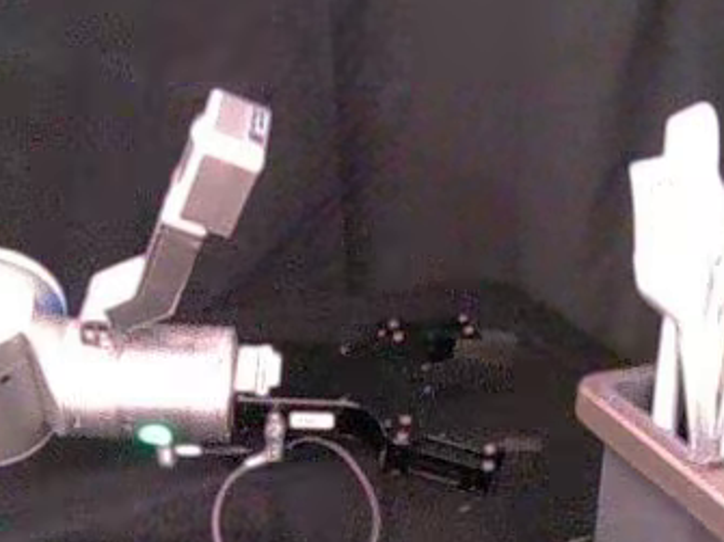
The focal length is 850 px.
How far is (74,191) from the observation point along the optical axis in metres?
0.80

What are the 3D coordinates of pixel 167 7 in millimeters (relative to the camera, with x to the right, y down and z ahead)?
(-167, -227, 760)

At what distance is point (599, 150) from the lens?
89.1cm

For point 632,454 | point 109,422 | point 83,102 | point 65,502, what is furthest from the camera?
point 83,102

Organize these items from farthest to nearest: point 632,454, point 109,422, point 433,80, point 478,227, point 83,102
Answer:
point 478,227
point 433,80
point 83,102
point 109,422
point 632,454

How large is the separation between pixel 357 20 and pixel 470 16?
110 millimetres

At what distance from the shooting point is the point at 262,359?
1.403 feet

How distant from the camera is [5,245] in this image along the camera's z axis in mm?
806

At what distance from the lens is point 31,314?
0.39 m

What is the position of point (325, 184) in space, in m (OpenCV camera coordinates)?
(-0.035, -0.083, 0.840)

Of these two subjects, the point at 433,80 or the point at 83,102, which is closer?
the point at 83,102

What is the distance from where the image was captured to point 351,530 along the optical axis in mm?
492

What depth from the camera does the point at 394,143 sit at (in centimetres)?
85.2

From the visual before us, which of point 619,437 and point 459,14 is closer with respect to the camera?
point 619,437

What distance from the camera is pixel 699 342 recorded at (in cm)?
28.5

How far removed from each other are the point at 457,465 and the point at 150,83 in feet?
1.70

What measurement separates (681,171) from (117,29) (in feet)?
1.95

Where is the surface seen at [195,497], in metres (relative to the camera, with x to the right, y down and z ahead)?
(-0.102, 0.141, 0.524)

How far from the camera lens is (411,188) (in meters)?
0.87

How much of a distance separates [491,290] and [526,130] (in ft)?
0.56

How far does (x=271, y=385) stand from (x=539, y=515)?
0.645 feet

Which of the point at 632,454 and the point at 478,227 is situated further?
the point at 478,227

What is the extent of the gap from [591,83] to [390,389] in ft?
1.80
